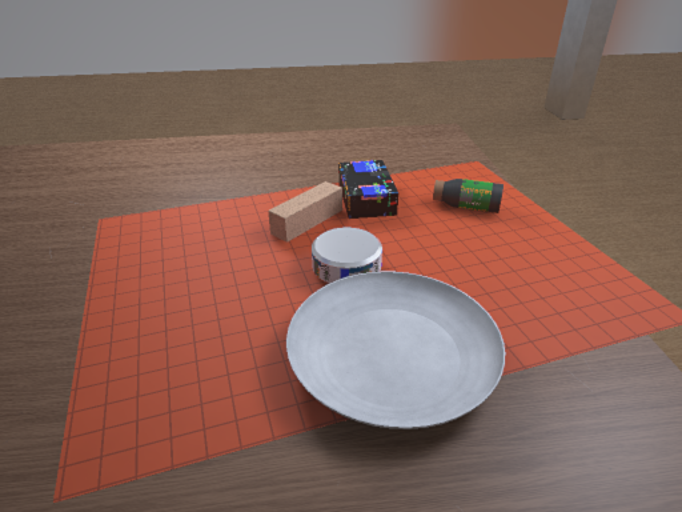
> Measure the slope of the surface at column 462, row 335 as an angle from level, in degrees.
22 degrees
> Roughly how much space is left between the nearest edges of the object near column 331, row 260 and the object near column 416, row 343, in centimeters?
0.8 cm
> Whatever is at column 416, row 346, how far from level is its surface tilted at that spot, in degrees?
0 degrees
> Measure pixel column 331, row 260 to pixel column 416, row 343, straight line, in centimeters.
13.7 cm
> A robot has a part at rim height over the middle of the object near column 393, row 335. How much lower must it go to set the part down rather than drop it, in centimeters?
2.4 cm
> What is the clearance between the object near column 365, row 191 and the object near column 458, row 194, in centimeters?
5.7 cm
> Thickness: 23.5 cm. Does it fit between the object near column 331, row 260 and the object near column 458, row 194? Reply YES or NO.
NO
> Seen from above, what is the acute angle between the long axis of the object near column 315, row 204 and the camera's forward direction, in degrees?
41 degrees
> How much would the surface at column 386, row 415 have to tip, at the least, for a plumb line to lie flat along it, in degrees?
67 degrees
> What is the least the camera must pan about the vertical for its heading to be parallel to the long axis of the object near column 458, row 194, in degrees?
72 degrees
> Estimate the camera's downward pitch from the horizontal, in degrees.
35 degrees
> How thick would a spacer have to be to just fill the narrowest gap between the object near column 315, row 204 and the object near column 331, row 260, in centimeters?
5.5 cm
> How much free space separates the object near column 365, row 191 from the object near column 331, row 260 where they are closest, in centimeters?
7.6 cm
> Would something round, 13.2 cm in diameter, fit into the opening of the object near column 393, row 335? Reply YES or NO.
YES
